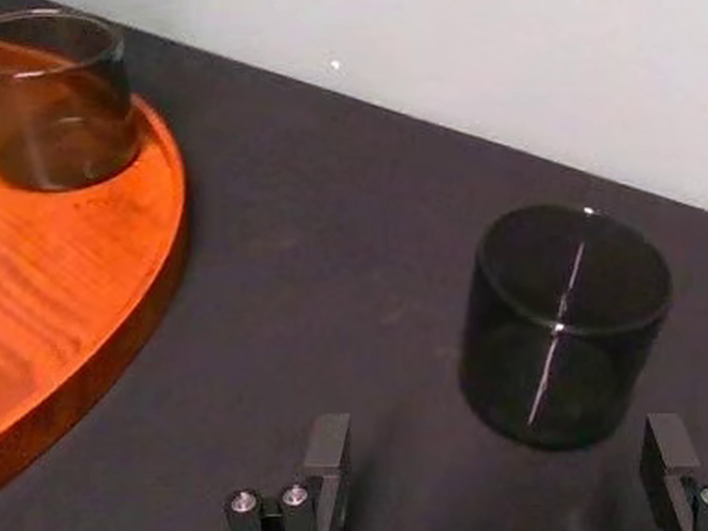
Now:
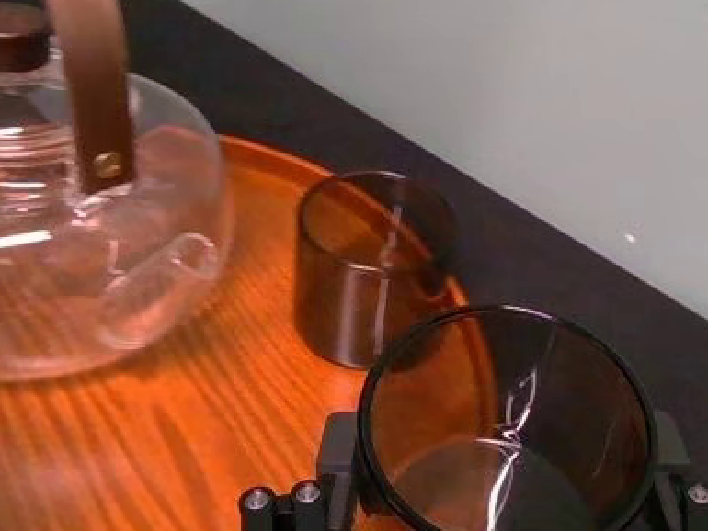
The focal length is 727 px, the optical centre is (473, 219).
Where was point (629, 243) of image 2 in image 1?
[337, 69]
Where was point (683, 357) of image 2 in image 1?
[383, 144]
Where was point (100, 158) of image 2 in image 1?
out of view
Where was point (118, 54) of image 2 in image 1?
out of view
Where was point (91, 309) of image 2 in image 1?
out of view
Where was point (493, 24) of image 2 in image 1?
out of view
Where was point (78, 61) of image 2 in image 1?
out of view
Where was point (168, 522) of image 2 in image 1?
out of view
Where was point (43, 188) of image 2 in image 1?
out of view
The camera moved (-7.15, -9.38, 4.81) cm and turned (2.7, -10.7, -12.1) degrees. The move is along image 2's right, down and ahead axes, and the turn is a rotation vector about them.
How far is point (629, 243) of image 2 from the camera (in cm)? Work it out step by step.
In image 1: (337, 69)
Lens distortion: small
Corrected for the turn = (337, 69) rotated by (-2.7, 10.7, 12.1) degrees = (504, 96)
Shift in y = 96 - 243 = -147 px
Pixels from centre = 96 - 219 = -123 px
Depth = (focal length × move down - pixels from centre × move ahead) / shift = (727 × (-9.38) - (-123) × 4.81) / (-147) = (-6819.26 - (-591.63)) / (-147) = -6227.63 / (-147) = 42.4 cm
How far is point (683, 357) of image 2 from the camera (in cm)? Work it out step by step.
In image 1: (383, 144)
Lens distortion: small
Corrected for the turn = (383, 144) rotated by (-2.7, 10.7, 12.1) degrees = (532, 176)
Shift in y = 176 - 357 = -181 px
Pixels from centre = 176 - 219 = -43 px
Depth = (focal length × move down - pixels from centre × move ahead) / shift = (727 × (-9.38) - (-43) × 4.81) / (-181) = (-6819.26 - (-206.83)) / (-181) = -6612.43 / (-181) = 36.5 cm
